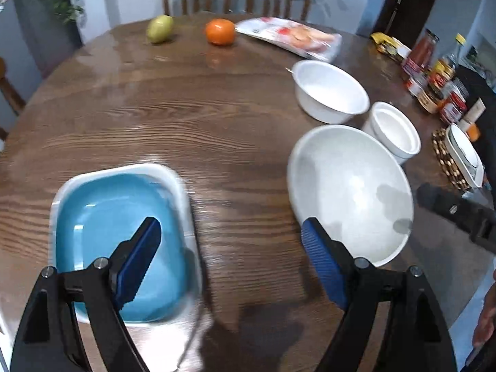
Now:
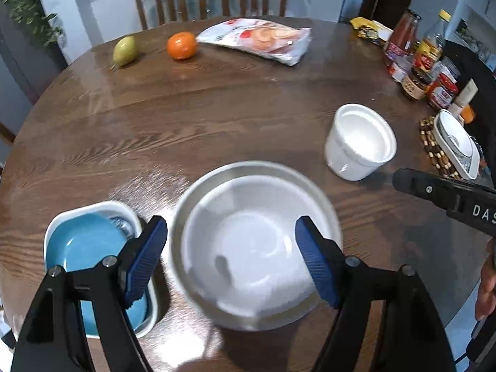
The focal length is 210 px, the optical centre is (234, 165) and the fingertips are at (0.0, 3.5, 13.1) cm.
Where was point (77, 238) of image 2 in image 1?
[98, 204]
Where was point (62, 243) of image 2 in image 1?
[76, 208]
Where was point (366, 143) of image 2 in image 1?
[396, 137]
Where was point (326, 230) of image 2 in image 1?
[364, 212]
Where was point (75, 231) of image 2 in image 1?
[96, 196]
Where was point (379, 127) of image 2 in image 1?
[404, 126]
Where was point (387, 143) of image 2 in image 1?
[412, 140]
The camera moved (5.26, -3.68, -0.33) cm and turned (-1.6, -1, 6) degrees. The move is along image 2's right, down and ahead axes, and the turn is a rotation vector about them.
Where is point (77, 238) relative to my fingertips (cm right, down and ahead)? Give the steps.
In image 1: (98, 204)
Lens distortion: too large to triangulate
Depth by eye ≈ 18.0 cm
Right of the camera ≈ -18.0 cm
Down from the camera ≈ 8.4 cm
Offset = (right, down, depth) - fingertips = (-18.0, 8.4, 18.0) - (0.0, 3.5, 13.1) = (-18.0, 4.9, 4.9) cm
Between the fingers? no
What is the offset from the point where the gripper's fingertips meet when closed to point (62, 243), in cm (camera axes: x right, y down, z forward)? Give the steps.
In image 1: (76, 208)
Lens distortion: too large to triangulate
Depth by eye ≈ 17.0 cm
Right of the camera ≈ -20.1 cm
Down from the camera ≈ 9.1 cm
Offset = (right, down, depth) - fingertips = (-20.1, 9.1, 17.0) - (0.0, 3.5, 13.1) = (-20.1, 5.6, 3.9) cm
Between the fingers? no
